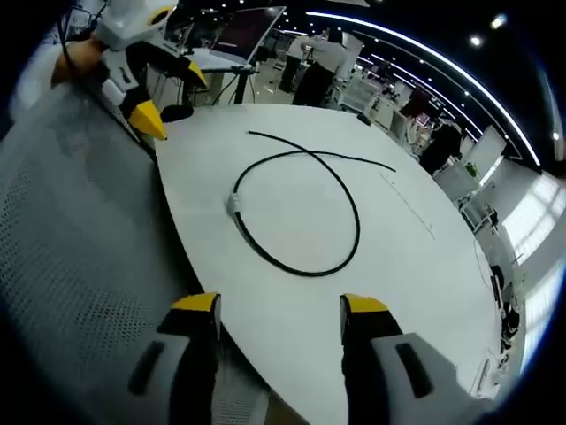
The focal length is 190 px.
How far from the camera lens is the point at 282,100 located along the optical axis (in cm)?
303.4

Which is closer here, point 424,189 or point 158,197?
point 158,197

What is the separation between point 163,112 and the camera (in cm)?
38.4

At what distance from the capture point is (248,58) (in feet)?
1.34

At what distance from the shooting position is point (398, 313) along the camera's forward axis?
24.6cm

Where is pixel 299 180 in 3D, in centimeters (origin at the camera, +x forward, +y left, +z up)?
(38.2, -3.3, 6.9)

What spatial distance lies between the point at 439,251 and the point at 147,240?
687 millimetres

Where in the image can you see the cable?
(355, 212)

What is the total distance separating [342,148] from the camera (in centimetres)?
56.4

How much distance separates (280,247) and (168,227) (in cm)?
17.5

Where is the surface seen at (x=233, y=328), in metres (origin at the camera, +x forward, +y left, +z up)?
(0.180, 0.057, -0.131)

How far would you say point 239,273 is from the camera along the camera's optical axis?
0.23 meters

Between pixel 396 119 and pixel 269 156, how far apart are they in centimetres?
229.0

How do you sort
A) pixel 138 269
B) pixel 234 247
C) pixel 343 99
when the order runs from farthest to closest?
pixel 343 99, pixel 234 247, pixel 138 269

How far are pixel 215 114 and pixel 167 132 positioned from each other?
166 millimetres

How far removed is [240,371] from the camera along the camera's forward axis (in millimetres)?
148

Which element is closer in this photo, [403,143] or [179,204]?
[179,204]

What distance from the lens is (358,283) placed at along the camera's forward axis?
266 mm
